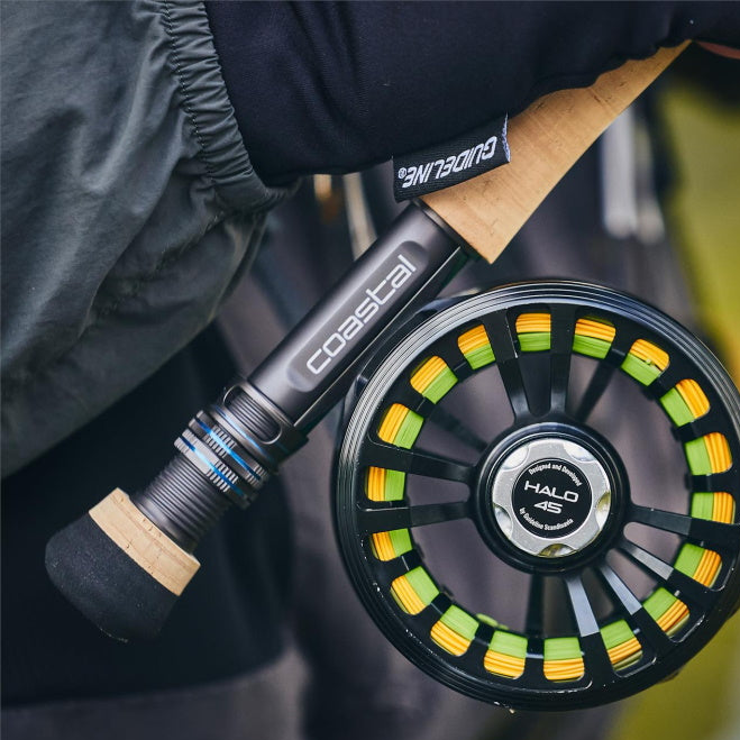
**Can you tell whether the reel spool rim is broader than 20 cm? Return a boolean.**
false

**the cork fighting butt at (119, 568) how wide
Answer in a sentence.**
That'd be about 2.9 cm.

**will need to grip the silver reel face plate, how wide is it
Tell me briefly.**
2.6 cm wide.

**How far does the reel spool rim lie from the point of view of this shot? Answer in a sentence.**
The depth is 29.4 cm.

